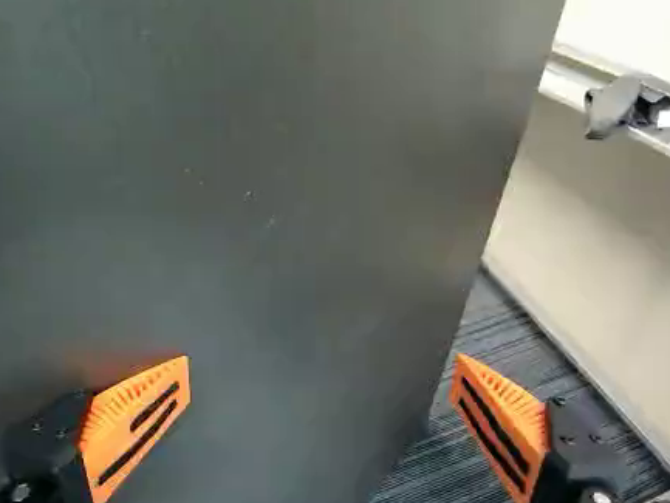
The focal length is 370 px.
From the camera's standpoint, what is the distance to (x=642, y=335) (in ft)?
2.890

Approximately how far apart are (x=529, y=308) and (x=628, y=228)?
357 mm

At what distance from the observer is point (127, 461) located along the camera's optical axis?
13.0 cm

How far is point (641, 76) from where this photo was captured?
2.187 ft

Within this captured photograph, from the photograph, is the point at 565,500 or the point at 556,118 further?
the point at 556,118

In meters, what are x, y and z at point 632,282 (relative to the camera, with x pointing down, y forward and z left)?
(0.074, 0.886, -0.677)

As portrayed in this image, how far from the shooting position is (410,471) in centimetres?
86.9

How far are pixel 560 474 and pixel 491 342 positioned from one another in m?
1.112

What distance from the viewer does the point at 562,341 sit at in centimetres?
105.4

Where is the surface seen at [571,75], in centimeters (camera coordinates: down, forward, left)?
(-34.4, 78.4, -46.2)

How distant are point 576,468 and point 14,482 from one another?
0.163 metres

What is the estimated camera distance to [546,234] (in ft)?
3.578

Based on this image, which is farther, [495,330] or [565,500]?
[495,330]

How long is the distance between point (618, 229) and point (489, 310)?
0.426m

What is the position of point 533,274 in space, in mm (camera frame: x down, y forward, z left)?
(74, 1157, -594)

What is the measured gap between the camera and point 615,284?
36.38 inches

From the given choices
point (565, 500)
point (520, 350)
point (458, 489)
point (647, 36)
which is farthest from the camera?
point (520, 350)

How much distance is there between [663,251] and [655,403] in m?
0.367

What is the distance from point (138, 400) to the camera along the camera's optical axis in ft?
0.455

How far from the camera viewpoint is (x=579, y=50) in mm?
765

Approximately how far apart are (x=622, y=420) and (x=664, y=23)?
86.6cm

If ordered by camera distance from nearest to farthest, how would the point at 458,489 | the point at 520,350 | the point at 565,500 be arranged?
the point at 565,500 → the point at 458,489 → the point at 520,350

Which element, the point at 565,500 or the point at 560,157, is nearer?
the point at 565,500
